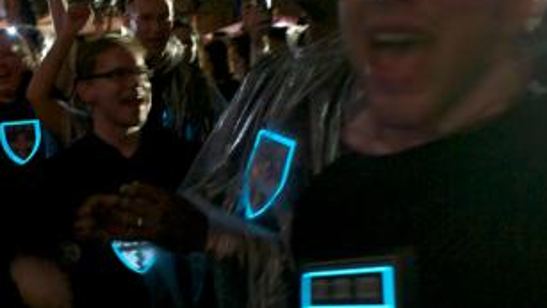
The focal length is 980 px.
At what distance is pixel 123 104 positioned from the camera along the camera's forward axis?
3.90 meters

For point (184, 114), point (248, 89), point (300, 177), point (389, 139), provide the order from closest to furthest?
point (389, 139) → point (300, 177) → point (248, 89) → point (184, 114)

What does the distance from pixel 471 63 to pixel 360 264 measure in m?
0.35

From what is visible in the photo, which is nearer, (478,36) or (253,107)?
(478,36)

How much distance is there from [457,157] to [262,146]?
153 centimetres

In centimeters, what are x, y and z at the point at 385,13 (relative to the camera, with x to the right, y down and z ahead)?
(17, -22, 156)

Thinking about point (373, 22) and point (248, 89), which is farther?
point (248, 89)

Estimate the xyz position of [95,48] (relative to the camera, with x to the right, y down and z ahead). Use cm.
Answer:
(-73, -43, 397)

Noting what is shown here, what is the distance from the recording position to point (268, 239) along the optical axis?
8.85ft

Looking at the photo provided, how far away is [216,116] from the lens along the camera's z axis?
502 cm

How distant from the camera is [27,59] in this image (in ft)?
19.2

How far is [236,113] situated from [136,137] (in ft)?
2.70

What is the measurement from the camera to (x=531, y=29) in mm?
1624

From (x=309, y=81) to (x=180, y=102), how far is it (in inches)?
81.7

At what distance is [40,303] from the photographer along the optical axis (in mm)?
3282

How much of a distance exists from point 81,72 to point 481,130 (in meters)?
2.74

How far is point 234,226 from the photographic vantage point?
2.76 m

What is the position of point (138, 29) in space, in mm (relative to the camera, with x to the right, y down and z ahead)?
(-755, -698, 5452)

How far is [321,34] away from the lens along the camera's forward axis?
3.14 m

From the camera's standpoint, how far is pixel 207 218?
2723 mm

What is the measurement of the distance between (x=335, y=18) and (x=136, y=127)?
4.01ft

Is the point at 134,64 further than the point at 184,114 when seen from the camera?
No

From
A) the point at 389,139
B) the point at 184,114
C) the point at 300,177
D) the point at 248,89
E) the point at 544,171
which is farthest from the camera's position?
the point at 184,114
